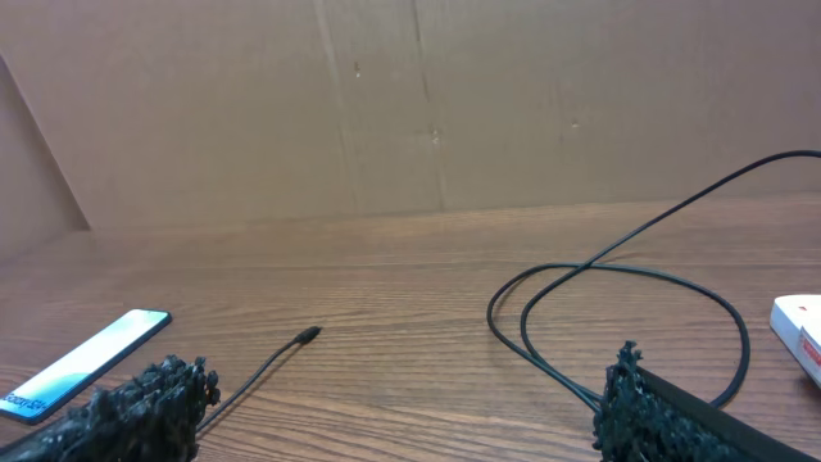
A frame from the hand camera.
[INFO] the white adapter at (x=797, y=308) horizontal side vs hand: right
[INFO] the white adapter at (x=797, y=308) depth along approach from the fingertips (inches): 7.4
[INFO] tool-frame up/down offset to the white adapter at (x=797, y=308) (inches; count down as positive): 4.4
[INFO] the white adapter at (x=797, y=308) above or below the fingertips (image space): above
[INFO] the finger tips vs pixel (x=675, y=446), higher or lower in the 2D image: higher
